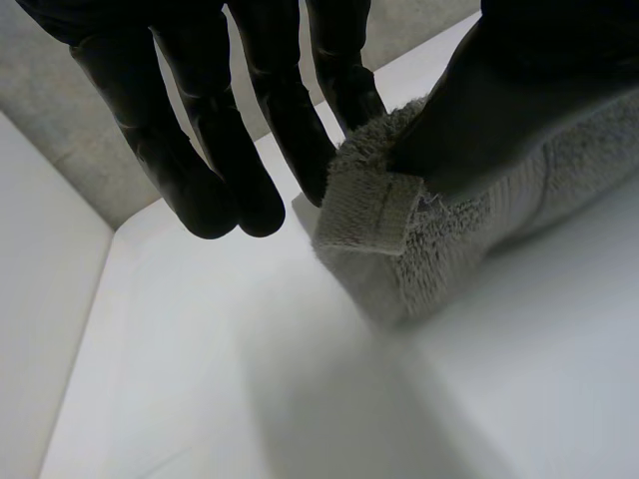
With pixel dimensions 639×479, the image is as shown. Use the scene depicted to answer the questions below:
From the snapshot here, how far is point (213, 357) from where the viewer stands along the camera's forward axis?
0.304 m

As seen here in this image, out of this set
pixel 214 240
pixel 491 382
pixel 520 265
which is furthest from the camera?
pixel 214 240

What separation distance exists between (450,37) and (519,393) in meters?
0.667

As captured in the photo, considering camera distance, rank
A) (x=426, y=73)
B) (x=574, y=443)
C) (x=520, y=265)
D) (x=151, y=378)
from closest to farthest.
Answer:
(x=574, y=443) < (x=520, y=265) < (x=151, y=378) < (x=426, y=73)

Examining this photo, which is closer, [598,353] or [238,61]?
[598,353]

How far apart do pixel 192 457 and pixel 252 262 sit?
0.587 feet

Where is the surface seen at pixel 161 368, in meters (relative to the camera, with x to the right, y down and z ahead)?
(-0.133, 0.105, 0.326)

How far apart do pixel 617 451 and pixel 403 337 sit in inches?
4.39

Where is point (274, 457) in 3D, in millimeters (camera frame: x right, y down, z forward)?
(-26, 122, 221)

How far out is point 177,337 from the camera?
13.64 inches

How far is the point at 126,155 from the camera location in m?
0.657

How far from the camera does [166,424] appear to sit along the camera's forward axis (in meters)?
0.276

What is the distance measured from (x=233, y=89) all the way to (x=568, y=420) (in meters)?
0.651

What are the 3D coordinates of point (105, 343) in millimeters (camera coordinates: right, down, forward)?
(-221, 104, 400)

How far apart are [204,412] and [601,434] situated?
0.227 meters

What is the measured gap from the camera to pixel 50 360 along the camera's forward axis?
1.239ft

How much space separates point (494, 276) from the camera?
24.3 centimetres

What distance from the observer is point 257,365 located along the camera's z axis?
277 mm

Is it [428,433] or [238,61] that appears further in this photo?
[238,61]

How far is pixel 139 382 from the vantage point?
0.326 meters

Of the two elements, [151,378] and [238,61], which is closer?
[151,378]

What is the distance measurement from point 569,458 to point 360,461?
0.308ft

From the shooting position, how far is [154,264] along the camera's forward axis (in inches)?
19.12
